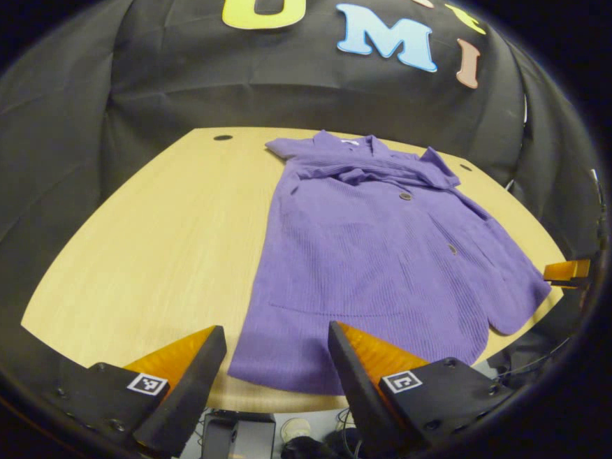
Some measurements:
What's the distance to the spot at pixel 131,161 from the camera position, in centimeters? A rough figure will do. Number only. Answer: 78
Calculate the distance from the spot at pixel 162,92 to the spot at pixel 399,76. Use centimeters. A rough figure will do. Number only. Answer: 91
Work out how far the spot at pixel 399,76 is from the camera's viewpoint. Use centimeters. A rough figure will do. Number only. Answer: 58
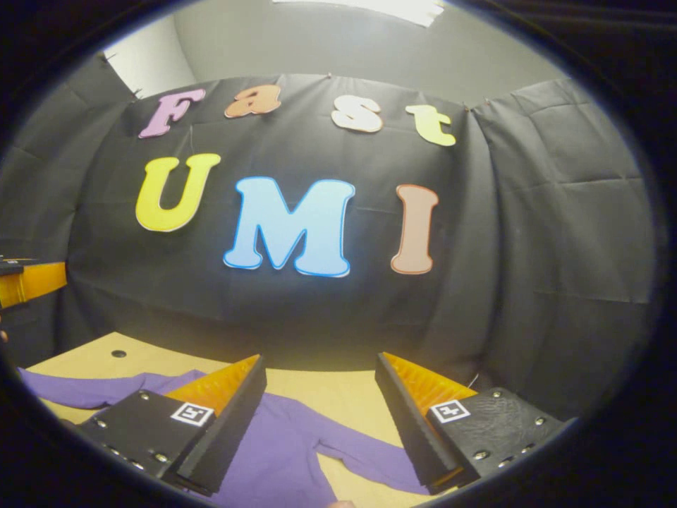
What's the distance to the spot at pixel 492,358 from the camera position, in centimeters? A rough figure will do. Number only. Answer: 57
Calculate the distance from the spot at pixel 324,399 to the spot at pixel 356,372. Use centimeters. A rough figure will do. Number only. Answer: 18
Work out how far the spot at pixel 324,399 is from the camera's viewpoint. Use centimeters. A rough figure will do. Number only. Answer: 44
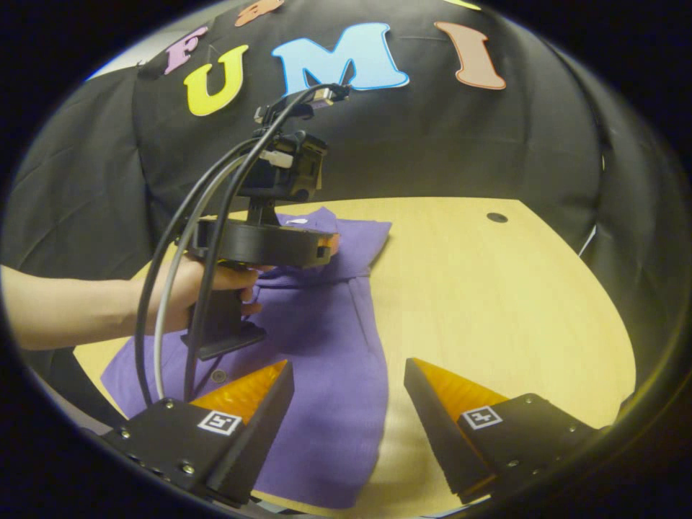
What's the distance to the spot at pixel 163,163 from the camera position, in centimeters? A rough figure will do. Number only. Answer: 64
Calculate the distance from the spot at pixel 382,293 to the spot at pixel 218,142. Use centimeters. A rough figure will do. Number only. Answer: 73
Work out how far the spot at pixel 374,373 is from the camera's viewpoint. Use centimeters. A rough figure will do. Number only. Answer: 20
